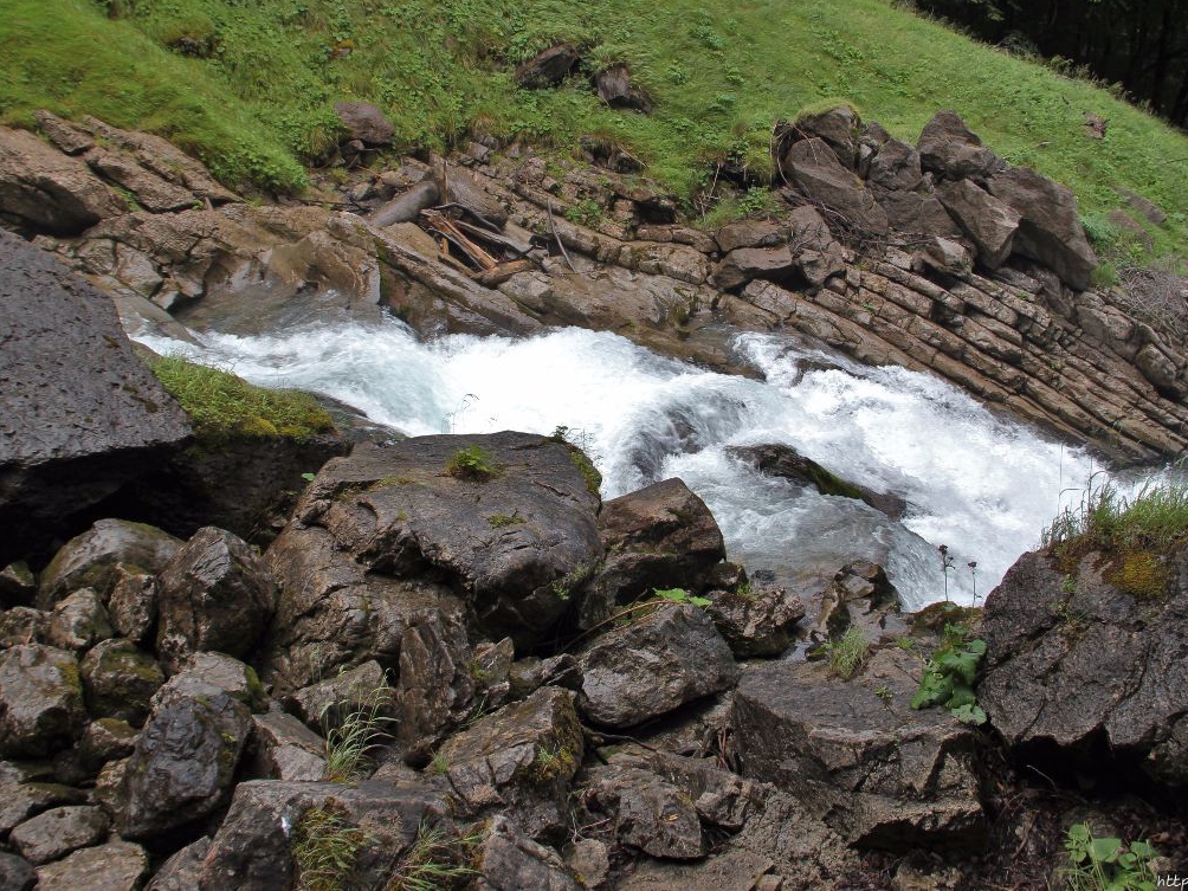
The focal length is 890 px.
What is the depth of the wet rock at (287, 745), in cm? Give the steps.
Opposite edges: (247, 749), (327, 749)
Physical size ~ 34.0 cm
Apparent size = 327 - 247 = 80 px
Distance = focal length * physical size / apparent size = 890 * 34.0 / 80 = 378.2 cm
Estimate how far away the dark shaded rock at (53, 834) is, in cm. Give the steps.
Opposite edges: (16, 850), (106, 813)
Physical size ~ 37.7 cm
Apparent size = sqrt((106 - 16)**2 + (850 - 813)**2) = 97 px
Distance = focal length * physical size / apparent size = 890 * 37.7 / 97 = 345.9 cm
